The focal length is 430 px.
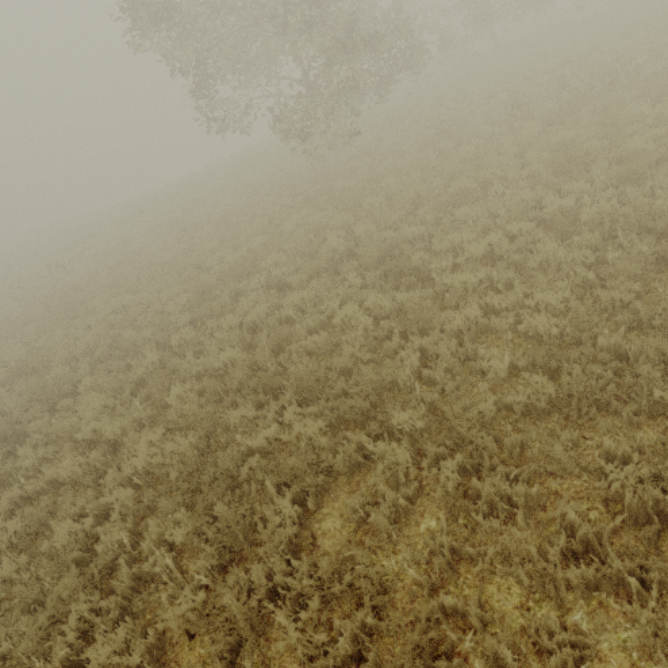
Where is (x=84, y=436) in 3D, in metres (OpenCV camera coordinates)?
(-4.32, 1.73, 7.64)

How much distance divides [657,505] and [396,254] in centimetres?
596

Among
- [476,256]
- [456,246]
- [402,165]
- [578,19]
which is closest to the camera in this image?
[476,256]

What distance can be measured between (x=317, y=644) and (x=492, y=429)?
8.84ft

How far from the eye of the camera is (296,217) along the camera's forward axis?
13.4 m

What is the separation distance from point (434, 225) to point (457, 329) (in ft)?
11.5

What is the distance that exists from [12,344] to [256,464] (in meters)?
13.3

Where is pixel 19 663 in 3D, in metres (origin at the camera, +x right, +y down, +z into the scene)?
(-3.27, 3.39, 4.80)

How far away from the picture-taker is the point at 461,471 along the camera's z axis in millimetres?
4814

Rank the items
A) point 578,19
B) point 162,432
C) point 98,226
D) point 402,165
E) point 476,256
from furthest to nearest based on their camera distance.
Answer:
point 98,226
point 578,19
point 402,165
point 476,256
point 162,432

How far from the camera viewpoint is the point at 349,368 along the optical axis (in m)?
6.86

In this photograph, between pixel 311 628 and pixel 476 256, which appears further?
pixel 476 256

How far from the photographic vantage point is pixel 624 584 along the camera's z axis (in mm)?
3592

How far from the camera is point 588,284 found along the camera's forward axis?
6236mm

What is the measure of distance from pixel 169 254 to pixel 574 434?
14.9 metres

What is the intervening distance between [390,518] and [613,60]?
16295 millimetres

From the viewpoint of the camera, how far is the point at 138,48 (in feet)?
48.6

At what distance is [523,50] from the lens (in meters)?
22.9

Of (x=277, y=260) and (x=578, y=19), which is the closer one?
(x=277, y=260)

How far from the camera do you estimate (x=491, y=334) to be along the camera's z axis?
6.44 meters

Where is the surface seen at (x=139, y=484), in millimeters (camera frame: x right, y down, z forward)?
(-2963, 2265, 6814)

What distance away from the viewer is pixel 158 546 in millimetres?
5487

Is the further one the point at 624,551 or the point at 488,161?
the point at 488,161
